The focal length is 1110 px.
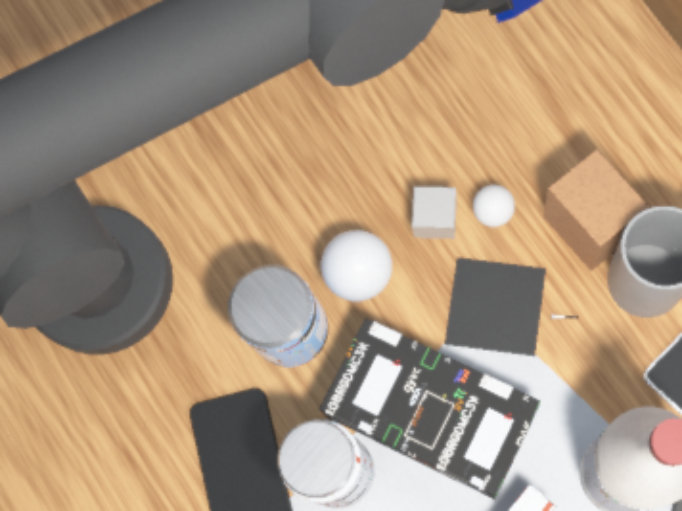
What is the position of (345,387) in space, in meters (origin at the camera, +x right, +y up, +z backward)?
(0.005, -0.117, -0.981)

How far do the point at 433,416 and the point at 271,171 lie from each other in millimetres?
310

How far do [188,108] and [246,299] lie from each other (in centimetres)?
21.7

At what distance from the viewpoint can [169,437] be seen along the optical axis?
106.1 centimetres

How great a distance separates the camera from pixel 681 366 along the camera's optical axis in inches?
39.68

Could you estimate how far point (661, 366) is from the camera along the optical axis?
1010mm

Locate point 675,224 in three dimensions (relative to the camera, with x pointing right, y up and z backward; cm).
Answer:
(29.5, 2.7, -97.0)

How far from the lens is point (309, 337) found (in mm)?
993

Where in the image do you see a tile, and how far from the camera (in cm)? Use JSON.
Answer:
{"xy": [495, 307], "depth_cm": 105.0}

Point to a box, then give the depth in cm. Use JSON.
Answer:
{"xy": [430, 408], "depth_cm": 96.7}

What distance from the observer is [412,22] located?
0.843m

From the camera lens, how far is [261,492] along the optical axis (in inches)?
40.44

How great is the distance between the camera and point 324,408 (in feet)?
3.210

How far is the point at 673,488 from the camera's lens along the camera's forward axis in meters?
0.789
